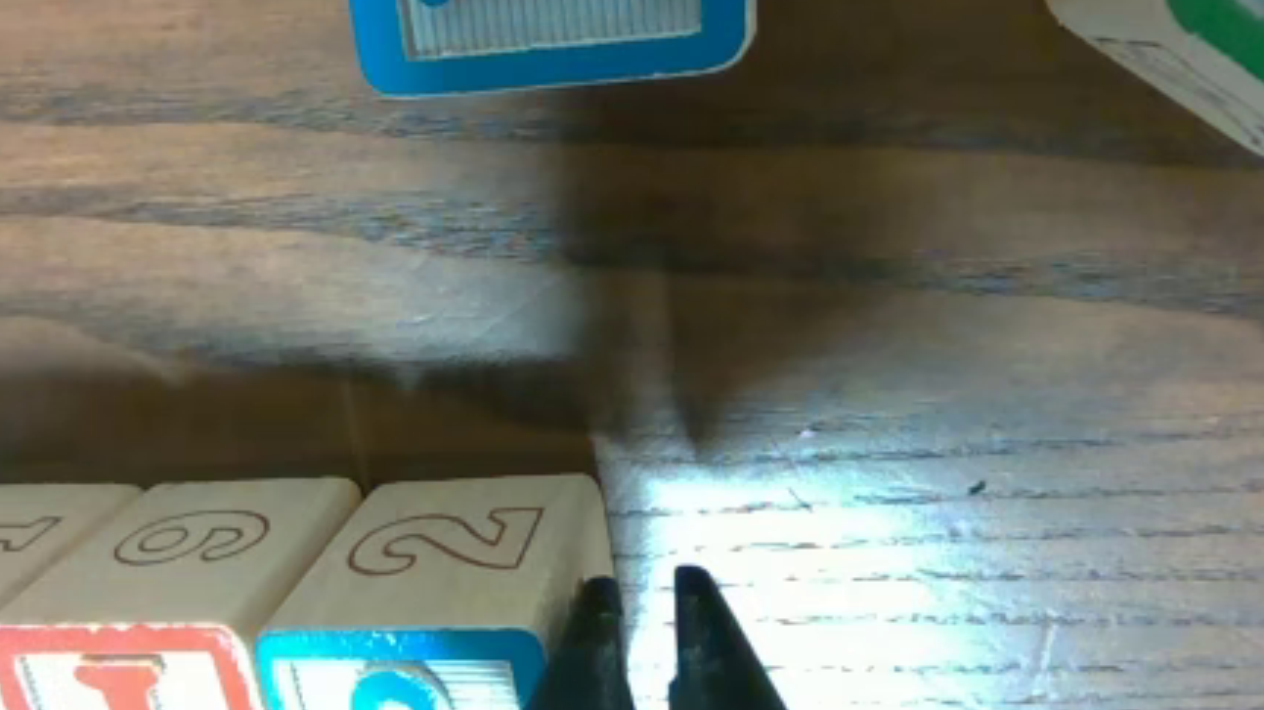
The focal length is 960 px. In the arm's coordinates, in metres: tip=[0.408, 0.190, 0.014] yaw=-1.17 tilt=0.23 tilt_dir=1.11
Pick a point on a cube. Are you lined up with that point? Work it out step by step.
Cube: at (417, 626)
Spot straight below the gripper: (649, 544)
Offset right in the picture ≈ -0.017 m
Offset up in the picture ≈ 0.006 m (measured parallel to the ground, though from here the point appears below the landing spot)
Picture right, in the arm's axes = (cos(yaw), sin(yaw)) = (cos(-1.17), sin(-1.17)) = (0.390, -0.921)
Picture up, in the arm's axes = (-sin(yaw), cos(yaw)) = (0.921, 0.390)
Move = offset right · picture right + offset up · picture up = -0.017 · (0.390, -0.921) + 0.006 · (0.921, 0.390) = (-0.001, 0.018) m
New position = tip + move = (0.408, 0.190) + (-0.001, 0.018) = (0.407, 0.208) m
Distance to move = √((-0.001)² + 0.018²) = 0.018 m
Lined up (within 0.02 m)? 0.018 < 0.02, so yes
